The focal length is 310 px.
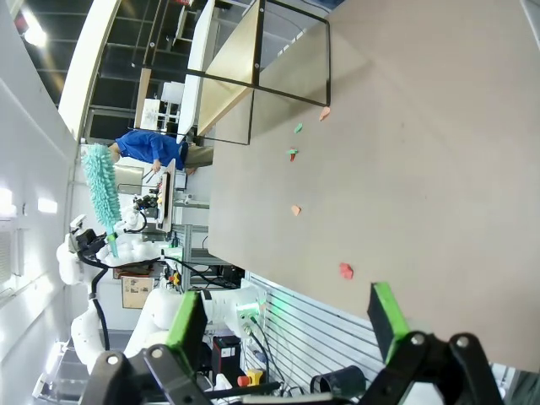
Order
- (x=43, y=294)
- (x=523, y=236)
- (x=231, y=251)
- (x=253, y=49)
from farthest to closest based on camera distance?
1. (x=43, y=294)
2. (x=231, y=251)
3. (x=253, y=49)
4. (x=523, y=236)

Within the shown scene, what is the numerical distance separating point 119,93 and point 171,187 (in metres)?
3.405

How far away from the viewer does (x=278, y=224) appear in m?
0.708

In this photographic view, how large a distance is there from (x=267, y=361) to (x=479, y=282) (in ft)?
2.776

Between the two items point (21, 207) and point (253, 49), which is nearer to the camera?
point (253, 49)

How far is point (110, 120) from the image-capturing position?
4.601m

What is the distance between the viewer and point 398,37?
0.387m

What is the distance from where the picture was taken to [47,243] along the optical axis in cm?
356.2

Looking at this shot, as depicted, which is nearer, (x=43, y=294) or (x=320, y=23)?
(x=320, y=23)

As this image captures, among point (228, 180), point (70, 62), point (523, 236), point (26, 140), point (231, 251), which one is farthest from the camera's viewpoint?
point (70, 62)

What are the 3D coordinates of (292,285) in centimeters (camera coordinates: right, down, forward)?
(4.6, 16.3, 62.8)

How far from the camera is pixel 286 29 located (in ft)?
6.903

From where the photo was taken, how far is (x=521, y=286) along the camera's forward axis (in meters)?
0.224

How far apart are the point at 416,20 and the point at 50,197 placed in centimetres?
470.7

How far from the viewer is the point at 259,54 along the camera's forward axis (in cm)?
48.0

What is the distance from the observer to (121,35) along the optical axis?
13.779 ft

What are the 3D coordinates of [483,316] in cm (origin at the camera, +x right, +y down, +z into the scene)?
(23.2, 11.8, 25.8)

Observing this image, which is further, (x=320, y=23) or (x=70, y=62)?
(x=70, y=62)

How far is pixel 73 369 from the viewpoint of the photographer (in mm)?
3614

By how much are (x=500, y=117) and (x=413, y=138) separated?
13.1 centimetres

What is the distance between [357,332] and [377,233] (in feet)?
1.029

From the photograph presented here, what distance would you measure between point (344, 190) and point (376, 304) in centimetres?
39.0

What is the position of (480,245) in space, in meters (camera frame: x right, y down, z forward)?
(0.230, 0.041, 0.276)
